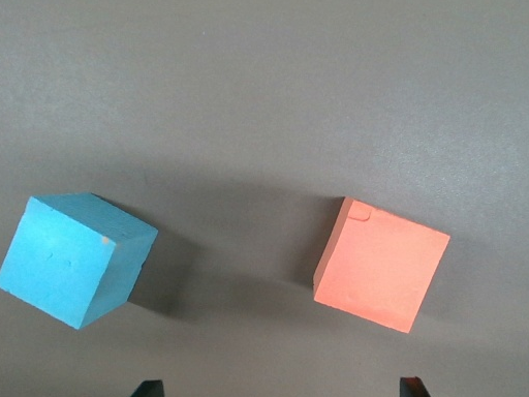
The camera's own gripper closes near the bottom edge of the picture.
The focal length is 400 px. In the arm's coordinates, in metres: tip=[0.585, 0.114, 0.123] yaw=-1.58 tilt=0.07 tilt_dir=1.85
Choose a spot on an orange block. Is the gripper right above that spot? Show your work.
Orange block: pixel (382, 266)
Where the gripper would land: (305, 295)
Gap right in the image ≈ 0.049 m
Gap up in the image ≈ 0.034 m
Image right, in the arm's axes = (cos(yaw), sin(yaw)) = (cos(-1.58), sin(-1.58)) = (-0.009, -1.000)
Image up, in the arm's axes = (-sin(yaw), cos(yaw)) = (1.000, -0.009)
Move = gap right × image right + gap up × image up = 0.049 × (-0.009, -1.000) + 0.034 × (1.000, -0.009) = (0.034, -0.049) m
Goal = tip + move = (0.585, 0.114) + (0.034, -0.049) = (0.619, 0.065) m
Distance to move = √(0.034² + (-0.049)²) = 0.060 m
Lined up (within 0.02 m)? 0.060 ≥ 0.02, so no
